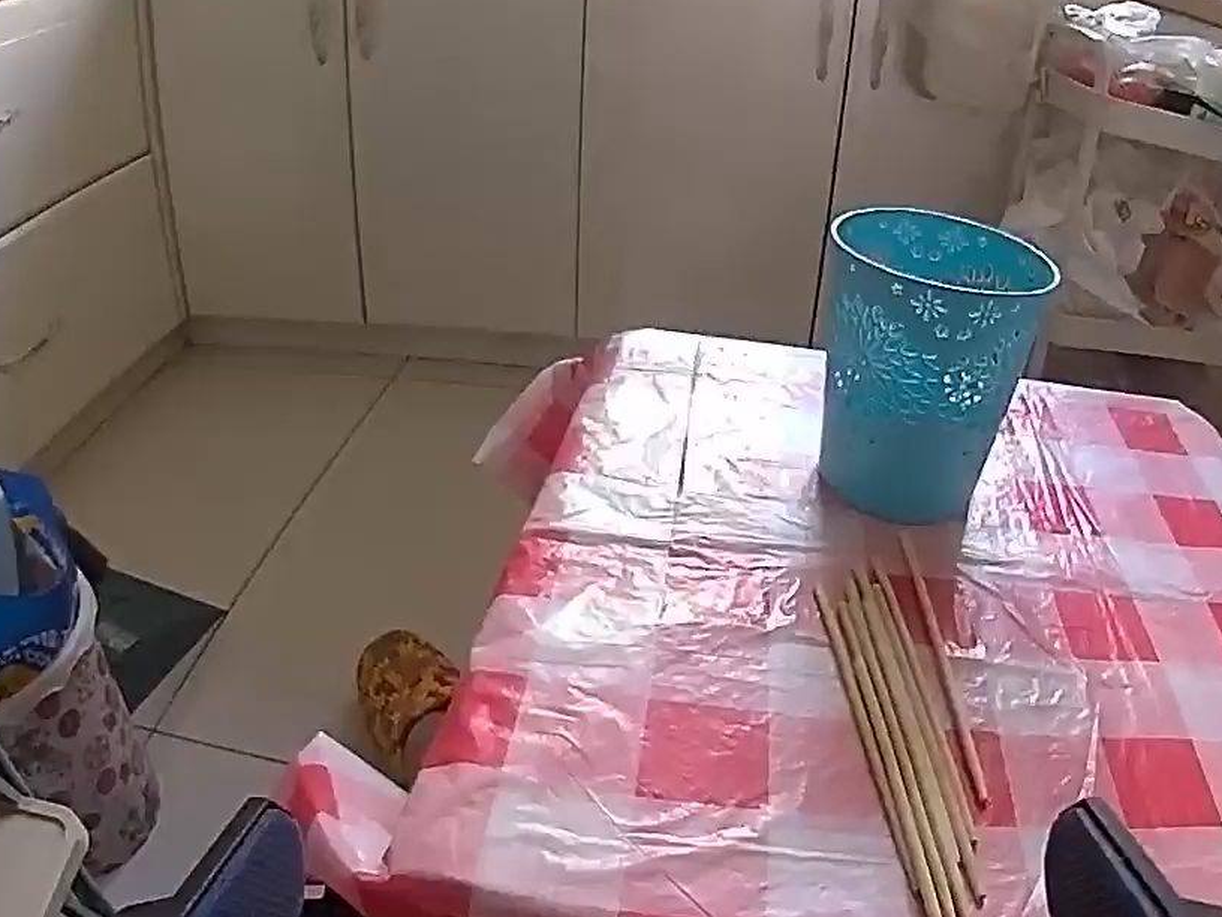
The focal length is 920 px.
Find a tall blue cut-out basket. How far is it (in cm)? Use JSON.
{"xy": [938, 301], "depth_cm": 44.2}
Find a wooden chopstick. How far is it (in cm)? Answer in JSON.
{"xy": [962, 727], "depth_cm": 40.9}
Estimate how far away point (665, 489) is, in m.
0.55
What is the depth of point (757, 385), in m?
0.66
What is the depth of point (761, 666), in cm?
43.9
